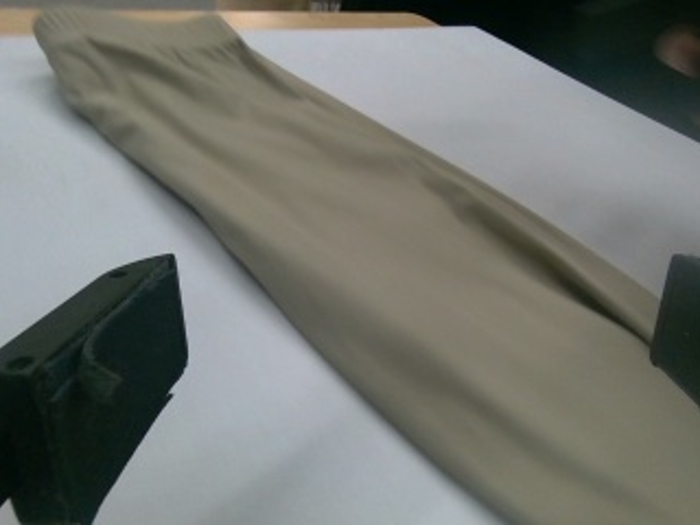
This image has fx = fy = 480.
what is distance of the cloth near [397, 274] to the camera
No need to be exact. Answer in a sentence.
Measured from the camera, the cloth near [397, 274] is 23 centimetres away.
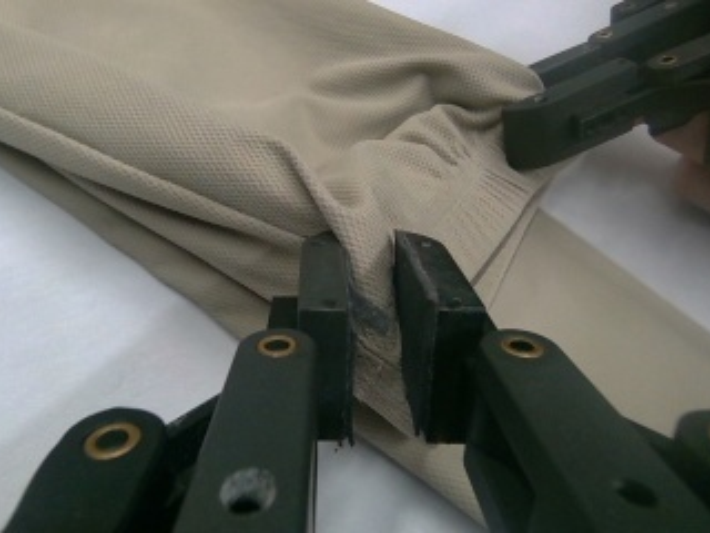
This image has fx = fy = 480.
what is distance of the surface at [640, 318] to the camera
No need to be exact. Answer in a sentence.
Measured from the camera, the surface at [640, 318] is 18 centimetres away.
